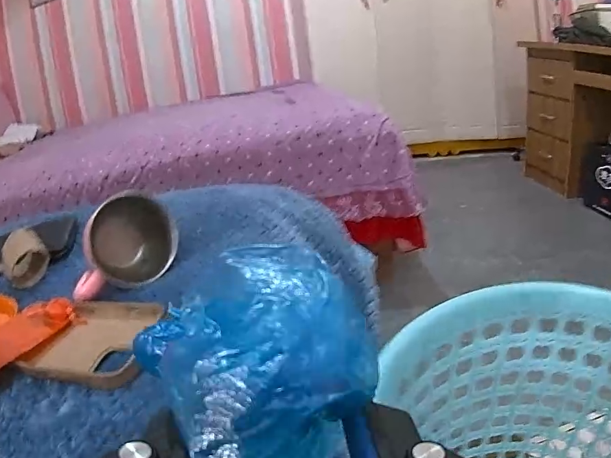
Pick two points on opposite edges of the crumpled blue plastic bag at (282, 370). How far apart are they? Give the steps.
Physical span: about 5.0 cm
Opposite edges: (170, 401), (376, 345)
Span in pixels = sqrt((376 - 170)^2 + (401 - 345)^2) = 213 px
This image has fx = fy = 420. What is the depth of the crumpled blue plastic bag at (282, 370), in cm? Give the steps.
Depth = focal length * physical span / span in pixels = 420 * 5.0 / 213 = 9.9 cm
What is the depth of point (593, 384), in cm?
25.4
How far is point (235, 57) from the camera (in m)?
2.70
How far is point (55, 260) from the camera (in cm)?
42.0
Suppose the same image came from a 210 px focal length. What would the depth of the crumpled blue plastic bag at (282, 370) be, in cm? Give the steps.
Depth = focal length * physical span / span in pixels = 210 * 5.0 / 213 = 4.9 cm
